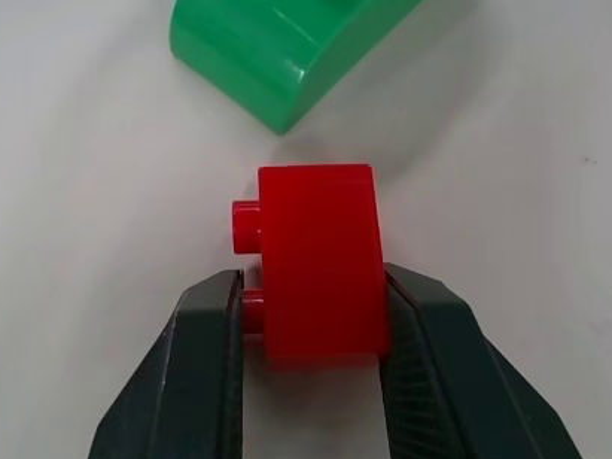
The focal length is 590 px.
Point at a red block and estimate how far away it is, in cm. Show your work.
Pixel: (319, 312)
Opposite edges: (301, 166), (318, 368)
Apparent size = √((318 − 301)² + (368 − 166)²) = 203 px
Real size ≈ 3.1 cm
Distance from the camera = focal length × real size / apparent size = 590 × 3.1 / 203 = 9.0 cm
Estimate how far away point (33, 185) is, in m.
0.122
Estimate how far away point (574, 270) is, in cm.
11.3
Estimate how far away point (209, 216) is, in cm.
11.9
